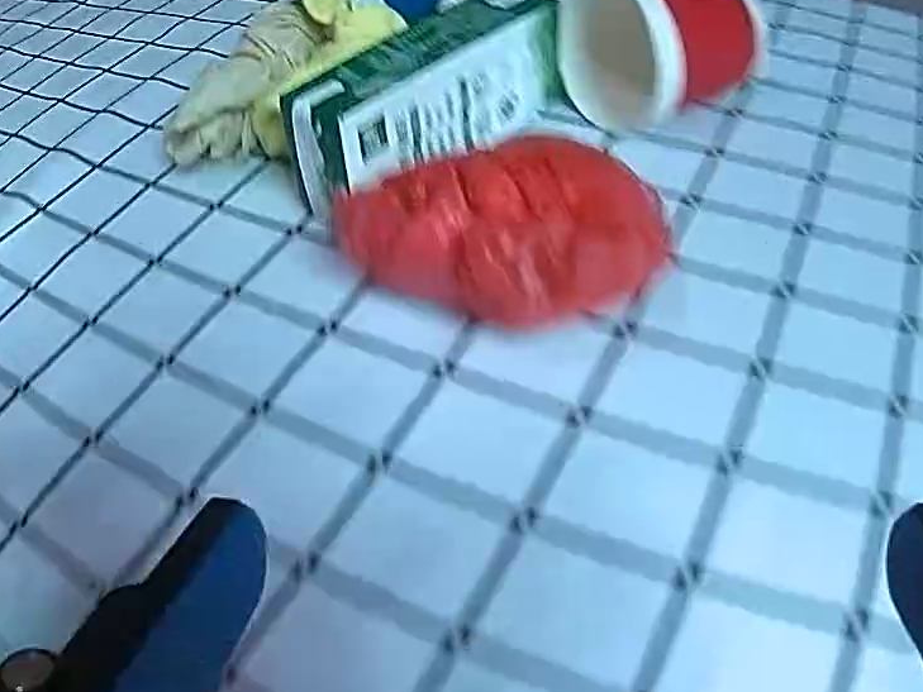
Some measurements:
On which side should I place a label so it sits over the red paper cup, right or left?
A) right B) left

A) right

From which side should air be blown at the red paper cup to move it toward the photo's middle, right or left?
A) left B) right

B) right

